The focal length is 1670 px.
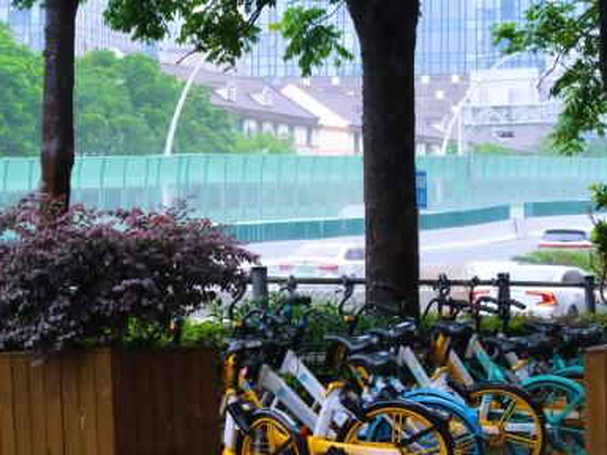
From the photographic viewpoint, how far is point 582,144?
27960mm

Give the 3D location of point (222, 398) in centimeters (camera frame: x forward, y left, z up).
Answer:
(837, 41, -86)

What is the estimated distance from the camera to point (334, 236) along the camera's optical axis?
63195 mm

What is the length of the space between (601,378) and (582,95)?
17459mm

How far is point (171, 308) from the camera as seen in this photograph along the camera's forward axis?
7.11 meters

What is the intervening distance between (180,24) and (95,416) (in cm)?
1435

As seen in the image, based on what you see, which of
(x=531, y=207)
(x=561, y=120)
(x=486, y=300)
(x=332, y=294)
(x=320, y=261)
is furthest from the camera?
(x=531, y=207)

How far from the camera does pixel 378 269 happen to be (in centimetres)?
1387

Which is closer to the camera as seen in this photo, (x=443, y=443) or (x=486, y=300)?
(x=443, y=443)

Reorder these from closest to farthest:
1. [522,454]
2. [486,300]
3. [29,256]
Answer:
[29,256] → [522,454] → [486,300]

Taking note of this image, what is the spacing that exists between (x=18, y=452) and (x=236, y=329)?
2135 millimetres

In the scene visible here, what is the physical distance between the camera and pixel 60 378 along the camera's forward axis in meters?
6.88

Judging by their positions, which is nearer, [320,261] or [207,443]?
[207,443]

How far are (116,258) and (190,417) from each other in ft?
2.55

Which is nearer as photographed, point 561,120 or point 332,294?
point 332,294

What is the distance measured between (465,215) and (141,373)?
214ft

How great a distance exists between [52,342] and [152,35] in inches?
496

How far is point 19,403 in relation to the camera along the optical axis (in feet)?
23.1

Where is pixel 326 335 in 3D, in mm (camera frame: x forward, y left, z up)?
(9748, -133, -631)

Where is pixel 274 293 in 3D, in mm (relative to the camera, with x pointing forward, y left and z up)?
(12704, 222, -499)

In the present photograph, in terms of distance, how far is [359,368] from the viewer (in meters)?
9.25

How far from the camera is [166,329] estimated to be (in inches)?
282

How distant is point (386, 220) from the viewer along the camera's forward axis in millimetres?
13927
